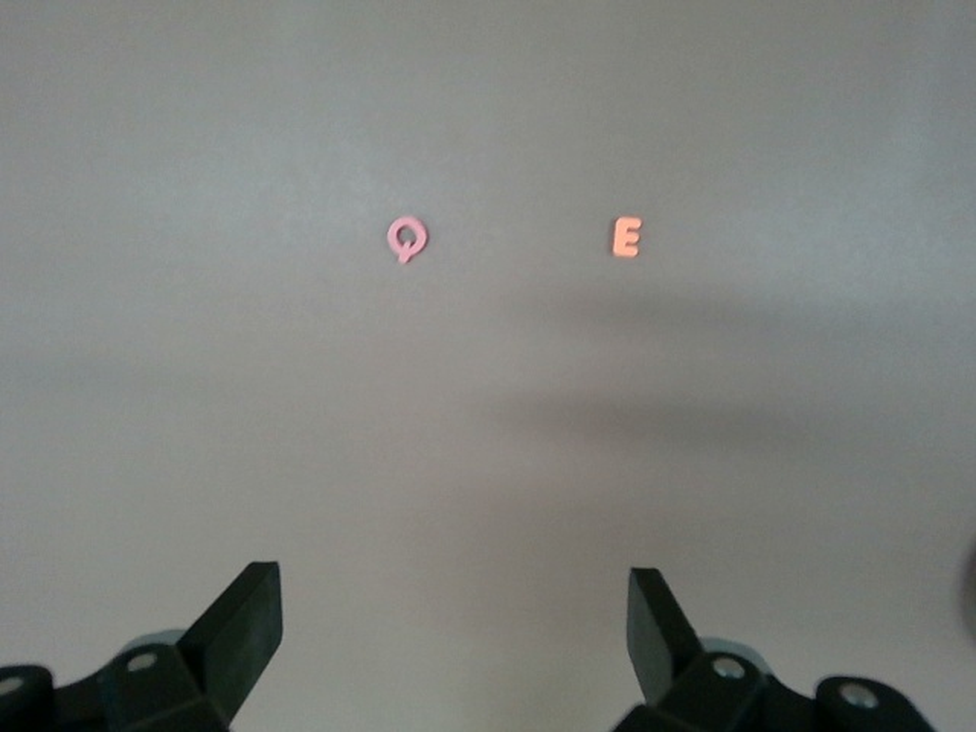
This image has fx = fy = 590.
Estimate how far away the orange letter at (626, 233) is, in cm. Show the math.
True size ≈ 3.5 cm
Edge pixels: (624, 257), (628, 216)
Size in pixels = √((628 - 624)² + (257 - 216)²) = 41 px
Distance from the camera = focal length · true size / size in pixels = 590 · 3.5 / 41 = 50.4 cm
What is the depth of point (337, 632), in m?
0.599
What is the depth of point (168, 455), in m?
0.565
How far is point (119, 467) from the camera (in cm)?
56.8
